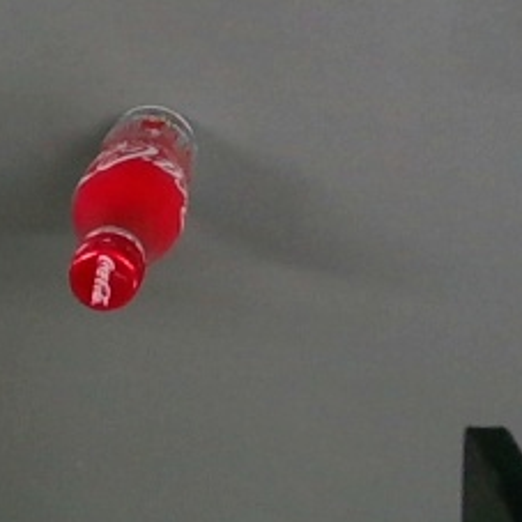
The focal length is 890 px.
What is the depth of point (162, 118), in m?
0.494
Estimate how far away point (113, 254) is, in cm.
34.1
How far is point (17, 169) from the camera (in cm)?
52.2
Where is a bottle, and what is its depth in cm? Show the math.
Location: (132, 196)
Edge pixels: (75, 201), (185, 215)
Span in the image = √((185 - 75)² + (215 - 201)²) = 111 px
Actual span ≈ 5.0 cm
Depth = focal length · actual span / span in the image = 890 · 5.0 / 111 = 40.1 cm
